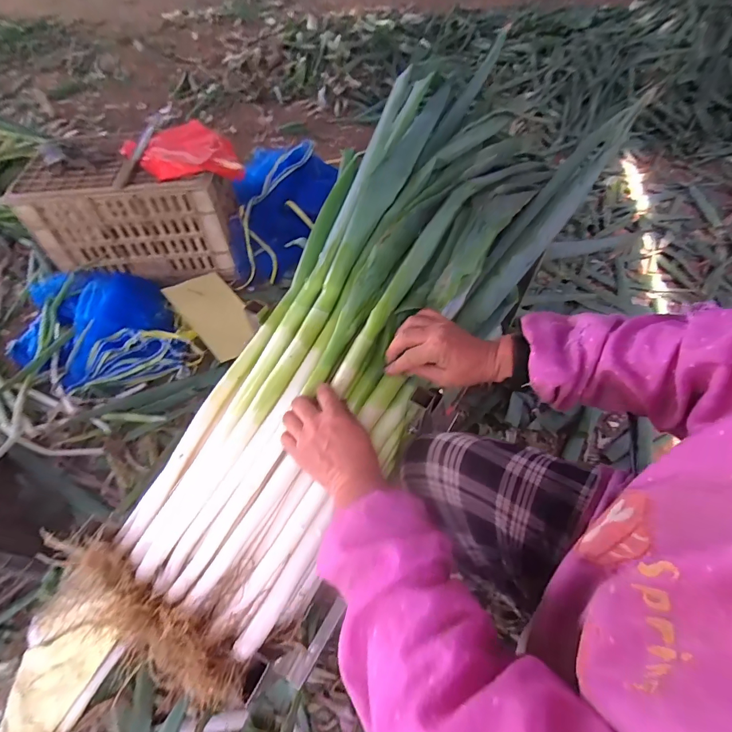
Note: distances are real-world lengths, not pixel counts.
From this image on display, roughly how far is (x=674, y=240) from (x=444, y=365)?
1.376m

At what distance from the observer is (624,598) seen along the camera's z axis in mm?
245

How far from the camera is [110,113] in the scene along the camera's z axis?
5.941ft

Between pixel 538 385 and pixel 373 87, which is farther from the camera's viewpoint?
pixel 373 87

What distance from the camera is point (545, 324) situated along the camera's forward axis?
42.6cm

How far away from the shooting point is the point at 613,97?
176.5cm

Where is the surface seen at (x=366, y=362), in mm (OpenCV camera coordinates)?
(0, -5, 503)

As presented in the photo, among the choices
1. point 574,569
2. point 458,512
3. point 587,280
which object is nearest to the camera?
point 574,569

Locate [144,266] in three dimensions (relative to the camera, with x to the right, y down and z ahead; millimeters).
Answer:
(-640, -289, 1110)

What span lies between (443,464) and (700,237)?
61.36 inches

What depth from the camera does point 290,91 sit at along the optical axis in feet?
6.418

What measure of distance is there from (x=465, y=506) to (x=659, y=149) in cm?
213.6

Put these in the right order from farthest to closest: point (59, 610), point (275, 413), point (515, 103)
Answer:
point (515, 103) → point (59, 610) → point (275, 413)

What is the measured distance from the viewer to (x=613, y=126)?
59.4cm

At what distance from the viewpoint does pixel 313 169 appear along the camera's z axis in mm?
1238

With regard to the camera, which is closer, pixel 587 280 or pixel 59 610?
pixel 59 610

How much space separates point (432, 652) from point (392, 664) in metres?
0.032

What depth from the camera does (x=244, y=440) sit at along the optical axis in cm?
49.0

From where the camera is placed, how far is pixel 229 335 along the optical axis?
1136mm

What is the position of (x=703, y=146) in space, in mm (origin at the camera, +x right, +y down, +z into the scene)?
(1521, -987, 1729)

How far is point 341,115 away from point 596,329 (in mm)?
2021

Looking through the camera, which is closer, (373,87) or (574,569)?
(574,569)

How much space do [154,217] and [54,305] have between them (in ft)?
1.273
